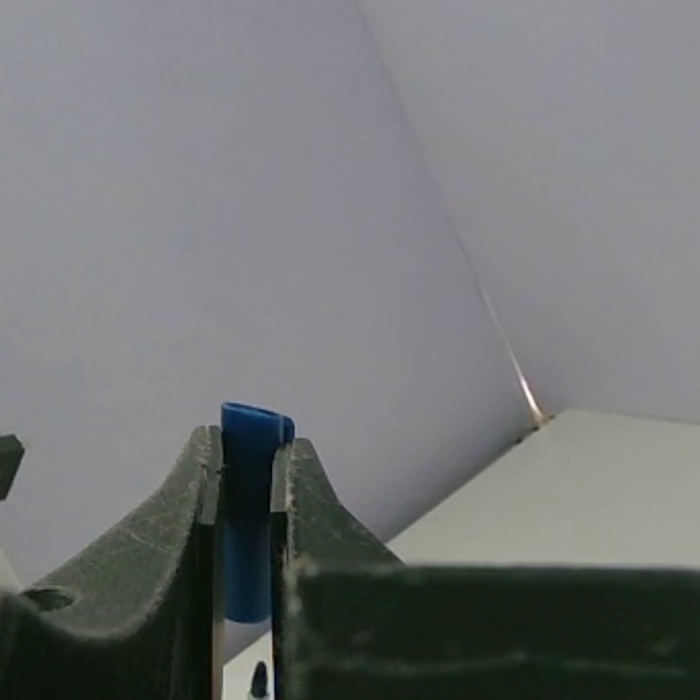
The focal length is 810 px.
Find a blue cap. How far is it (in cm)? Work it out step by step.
Position in the image: (258, 432)
Endpoints: (257, 408), (257, 621)
Span in the image = 621 - 408 = 213 px
Physical span ≈ 3.6 cm
Distance = focal length · physical span / span in the image = 810 · 3.6 / 213 = 13.7 cm
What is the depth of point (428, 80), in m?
0.863
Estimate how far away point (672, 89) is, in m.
0.646
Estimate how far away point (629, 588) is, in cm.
3.7
